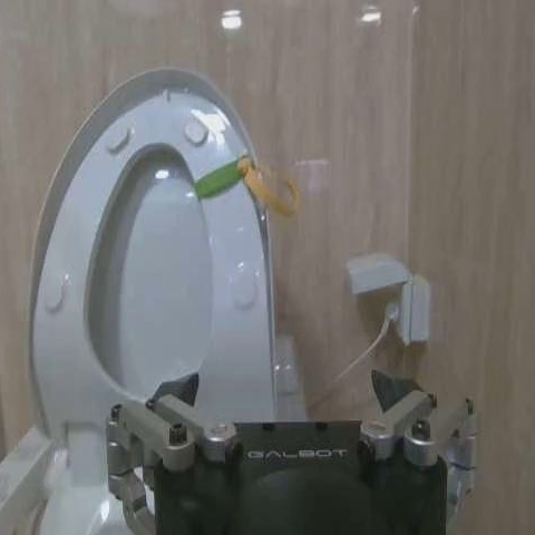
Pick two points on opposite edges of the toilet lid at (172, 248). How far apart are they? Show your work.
True span ~ 35.9 cm
Edges: (34, 257), (267, 242)
Span in the image = sqrt((267 - 34)**2 + (257 - 242)**2) = 233 px
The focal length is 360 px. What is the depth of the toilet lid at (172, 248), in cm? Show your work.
Distance from the camera = focal length * true span / span in the image = 360 * 35.9 / 233 = 55.5 cm
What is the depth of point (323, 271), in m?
0.850
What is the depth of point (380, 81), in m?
0.818
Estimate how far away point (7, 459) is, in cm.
59.7
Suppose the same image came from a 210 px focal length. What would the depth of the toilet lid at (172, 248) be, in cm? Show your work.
Distance from the camera = focal length * true span / span in the image = 210 * 35.9 / 233 = 32.4 cm
